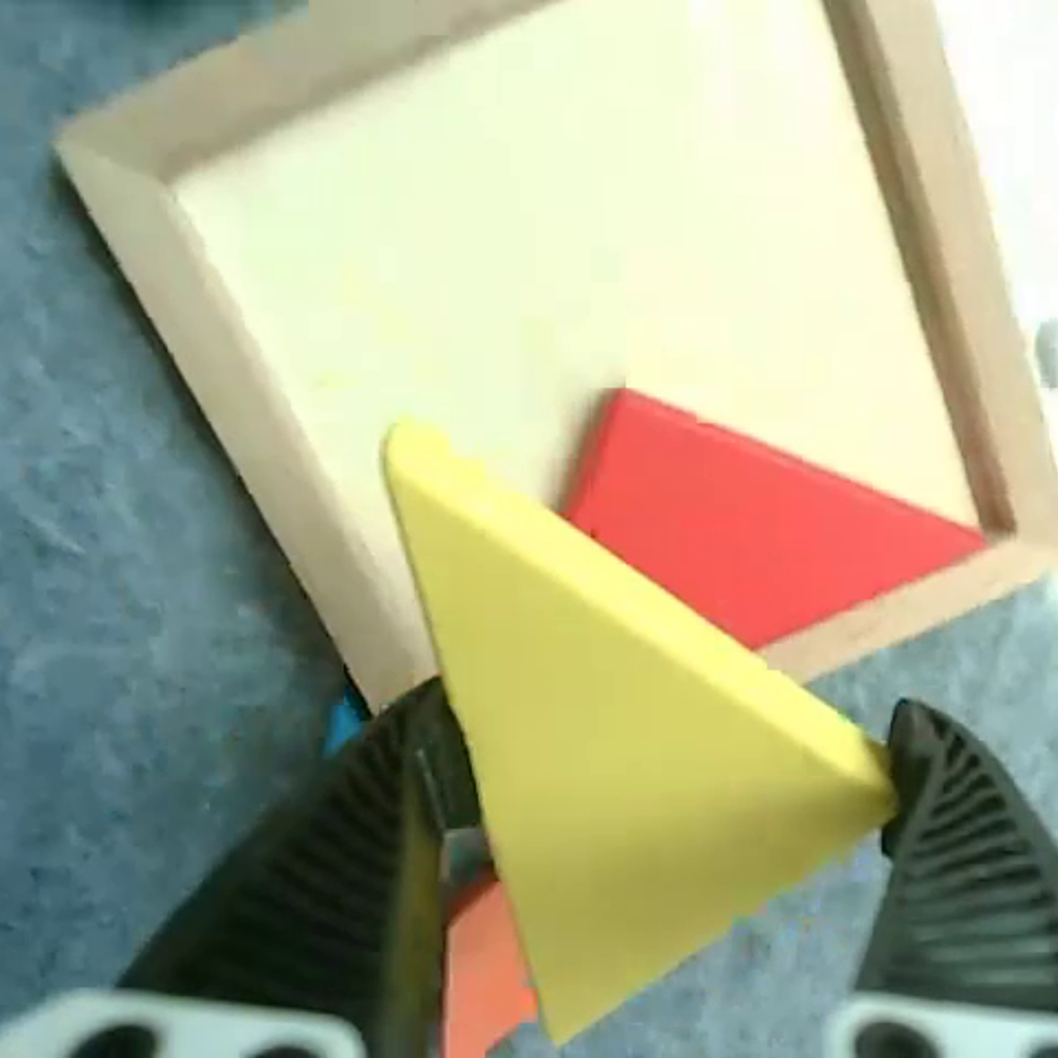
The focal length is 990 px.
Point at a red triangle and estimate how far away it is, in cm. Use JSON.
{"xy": [770, 541], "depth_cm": 16.3}
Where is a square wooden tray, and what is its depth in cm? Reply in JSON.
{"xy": [461, 214], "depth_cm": 15.0}
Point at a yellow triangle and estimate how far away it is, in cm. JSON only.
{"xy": [666, 781], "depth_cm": 11.2}
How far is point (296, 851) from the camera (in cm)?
9.0
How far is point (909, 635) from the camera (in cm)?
17.2
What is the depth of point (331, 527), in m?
0.157
